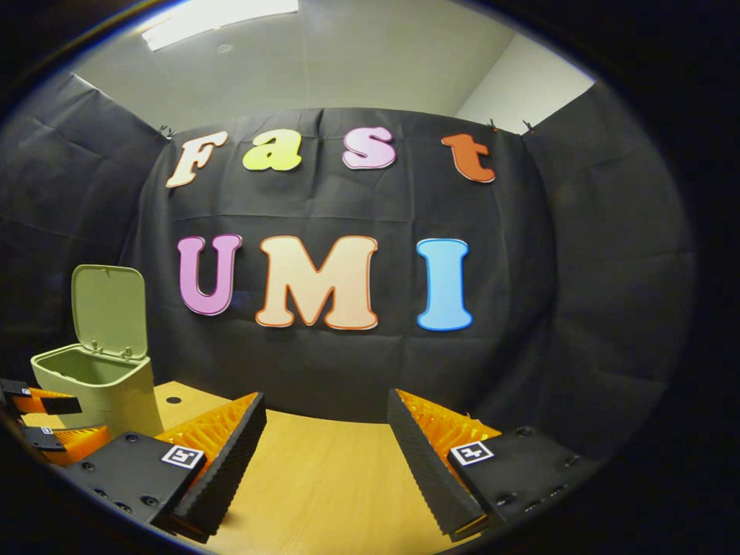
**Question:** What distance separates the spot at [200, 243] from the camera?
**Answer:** 69.4 centimeters

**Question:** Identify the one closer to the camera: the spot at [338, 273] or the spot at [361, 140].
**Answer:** the spot at [338, 273]

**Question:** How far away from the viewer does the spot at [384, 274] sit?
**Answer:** 66.6 centimeters

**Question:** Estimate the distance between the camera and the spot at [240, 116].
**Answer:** 88.7 centimeters

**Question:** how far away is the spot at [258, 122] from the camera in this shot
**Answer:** 85.7 centimeters

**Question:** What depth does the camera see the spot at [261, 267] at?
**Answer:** 68.3 centimeters

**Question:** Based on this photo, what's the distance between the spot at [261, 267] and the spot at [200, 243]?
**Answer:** 25.8 centimeters

